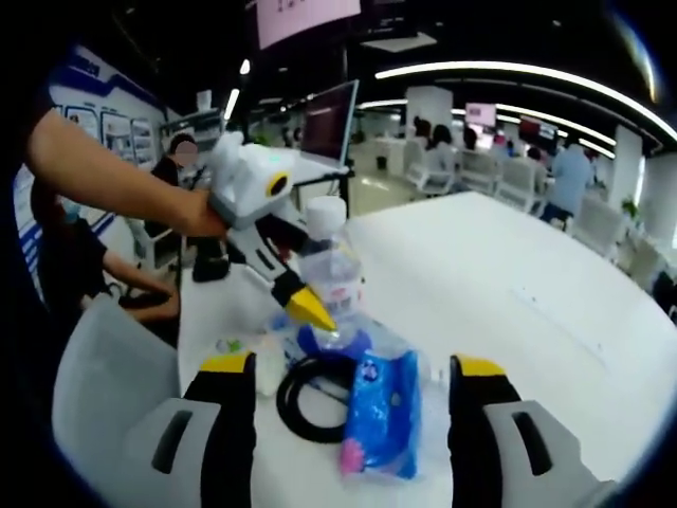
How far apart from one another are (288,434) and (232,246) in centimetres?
20.8

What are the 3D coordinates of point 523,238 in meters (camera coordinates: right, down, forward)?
(0.546, -0.059, 0.542)

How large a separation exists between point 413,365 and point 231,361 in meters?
0.16

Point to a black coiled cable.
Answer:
(313, 397)

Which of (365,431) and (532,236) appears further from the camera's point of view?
(532,236)

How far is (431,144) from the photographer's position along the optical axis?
224.0 centimetres

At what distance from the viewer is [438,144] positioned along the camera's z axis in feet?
7.12

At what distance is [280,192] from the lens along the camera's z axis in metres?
0.20

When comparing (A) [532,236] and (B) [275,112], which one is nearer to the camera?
(A) [532,236]

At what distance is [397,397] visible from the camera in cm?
18.5

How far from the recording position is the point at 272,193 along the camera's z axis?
18.8 cm

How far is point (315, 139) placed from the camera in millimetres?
652

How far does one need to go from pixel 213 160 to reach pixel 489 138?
3.65 m

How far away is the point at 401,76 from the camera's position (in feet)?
12.55

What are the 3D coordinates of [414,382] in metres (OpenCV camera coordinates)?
(0.061, 0.115, 0.177)

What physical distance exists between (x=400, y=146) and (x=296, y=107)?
254.0cm

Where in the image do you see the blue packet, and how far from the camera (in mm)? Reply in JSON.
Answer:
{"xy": [383, 413], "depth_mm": 177}

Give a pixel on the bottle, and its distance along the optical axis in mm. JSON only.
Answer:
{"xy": [332, 265], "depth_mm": 190}

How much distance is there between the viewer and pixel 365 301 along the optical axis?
0.36m

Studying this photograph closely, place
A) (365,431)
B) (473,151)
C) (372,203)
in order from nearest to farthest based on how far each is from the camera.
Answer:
(365,431) < (473,151) < (372,203)
